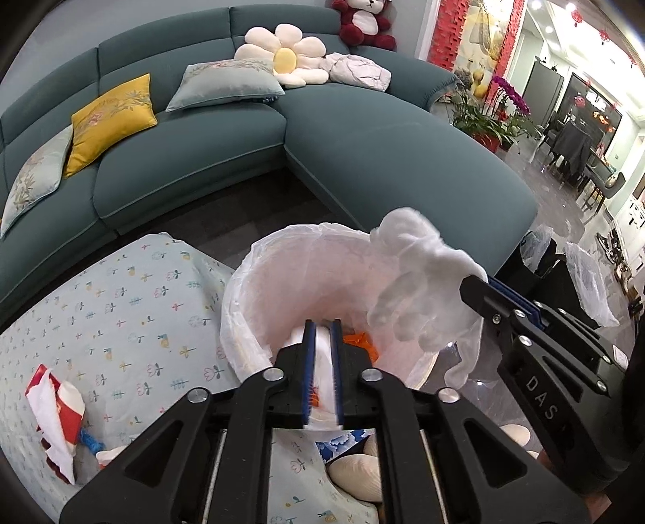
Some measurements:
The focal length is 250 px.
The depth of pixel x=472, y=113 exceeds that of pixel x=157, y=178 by 63.9 centimeters.
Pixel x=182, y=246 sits 33.3 centimeters from the camera.
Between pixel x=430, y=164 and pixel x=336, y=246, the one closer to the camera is pixel x=336, y=246.
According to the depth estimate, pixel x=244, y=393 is 6.4 centimeters from the camera.
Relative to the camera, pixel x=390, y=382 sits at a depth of 7.2 centimeters.
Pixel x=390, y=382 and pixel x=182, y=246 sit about 35.7 centimeters from each other.
